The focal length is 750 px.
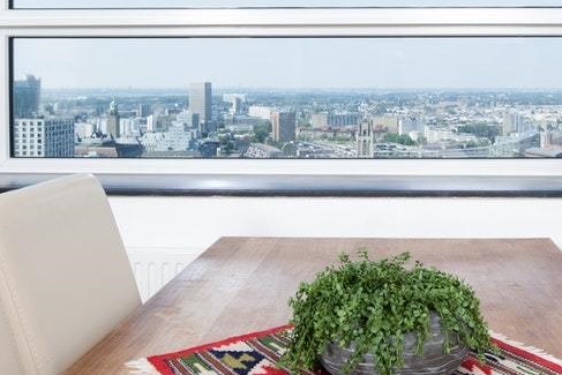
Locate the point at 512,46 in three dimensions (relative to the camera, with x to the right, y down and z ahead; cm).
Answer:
(88, -53, 273)

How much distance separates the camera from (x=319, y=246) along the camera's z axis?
6.32 feet

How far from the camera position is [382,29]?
2.73 metres

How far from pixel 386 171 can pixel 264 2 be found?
79 cm

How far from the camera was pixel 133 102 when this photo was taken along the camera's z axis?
2.97 metres

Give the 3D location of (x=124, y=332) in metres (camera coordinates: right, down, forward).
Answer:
(-0.26, 0.24, 1.34)

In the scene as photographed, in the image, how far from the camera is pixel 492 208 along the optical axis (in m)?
2.39

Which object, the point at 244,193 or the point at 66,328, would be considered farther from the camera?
the point at 244,193

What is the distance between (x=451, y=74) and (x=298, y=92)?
1.95ft

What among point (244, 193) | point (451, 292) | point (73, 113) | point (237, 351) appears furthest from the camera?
point (73, 113)

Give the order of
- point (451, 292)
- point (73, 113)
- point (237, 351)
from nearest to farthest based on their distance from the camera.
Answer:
1. point (451, 292)
2. point (237, 351)
3. point (73, 113)

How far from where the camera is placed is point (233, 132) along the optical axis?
9.57 feet

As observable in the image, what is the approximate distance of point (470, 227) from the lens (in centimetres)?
241

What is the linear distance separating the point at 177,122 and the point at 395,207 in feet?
3.19

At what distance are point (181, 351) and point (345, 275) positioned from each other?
30cm

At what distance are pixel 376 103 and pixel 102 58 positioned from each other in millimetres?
1081

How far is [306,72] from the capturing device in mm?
2858

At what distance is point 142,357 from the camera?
1220 millimetres

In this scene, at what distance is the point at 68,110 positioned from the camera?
3.01 meters

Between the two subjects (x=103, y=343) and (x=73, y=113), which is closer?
(x=103, y=343)

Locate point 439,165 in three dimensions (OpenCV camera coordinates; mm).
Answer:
(594, -81, 2763)

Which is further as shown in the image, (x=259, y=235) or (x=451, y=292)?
(x=259, y=235)

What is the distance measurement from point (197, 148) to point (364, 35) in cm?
78
